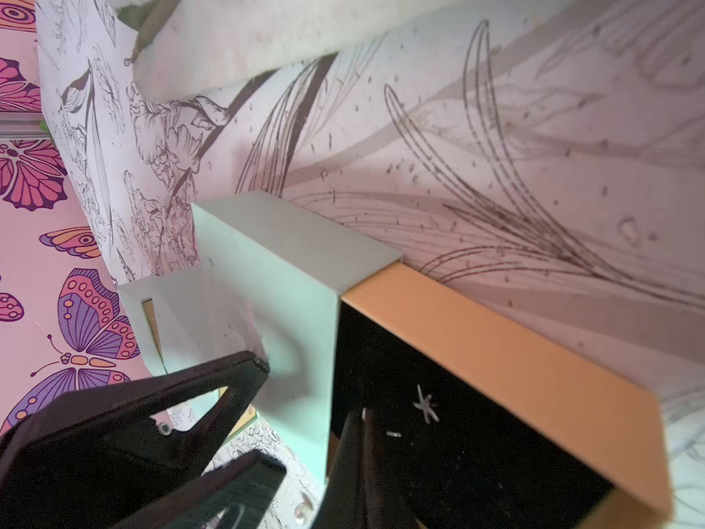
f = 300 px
Point (517, 317) — depth?

8.8 centimetres.

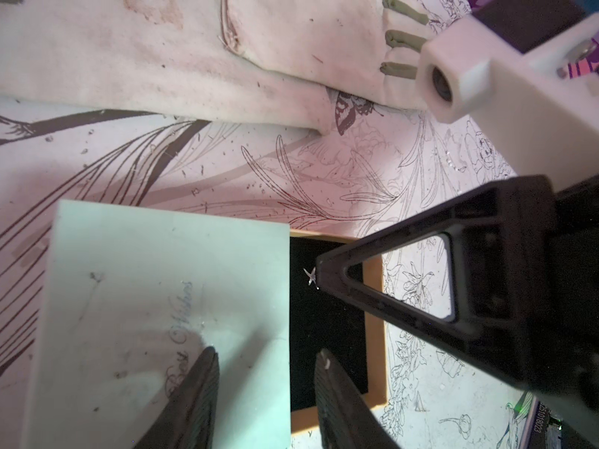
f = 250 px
Point (442, 184) — depth?

29.6 centimetres.

